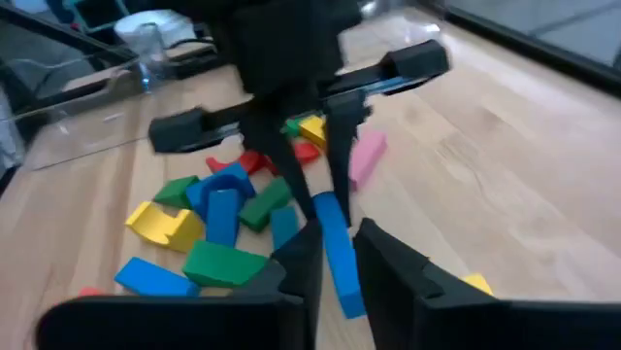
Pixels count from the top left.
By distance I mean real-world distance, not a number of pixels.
The estimated distance from the point at (34, 296) to the point at (146, 106) is 32.2 cm.
The point at (381, 88) is at a depth of 20.0 cm.
The estimated depth of the point at (273, 198) from the camera is 30.3 cm.
Between the point at (585, 37) and the point at (146, 106), the lens is nearest to the point at (146, 106).
The scene depth at the point at (198, 177) is 33.6 cm.
Relative to the camera, the point at (422, 36) sits at a depth of 51.0 cm.
From where the picture was taken, the point at (34, 296) is about 29.2 cm away.
